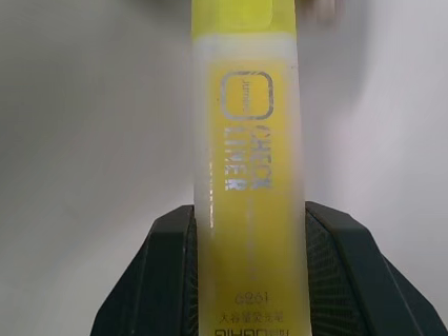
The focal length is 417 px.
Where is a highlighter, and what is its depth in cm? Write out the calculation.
Position in the image: (247, 171)
Edges: (197, 160), (300, 157)
Size in the image = √((300 - 197)² + (160 - 157)²) = 103 px
Real size ≈ 2.2 cm
Depth = focal length × real size / size in the image = 417 × 2.2 / 103 = 8.9 cm
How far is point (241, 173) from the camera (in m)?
0.09
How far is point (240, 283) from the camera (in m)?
0.09
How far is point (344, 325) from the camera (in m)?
0.07
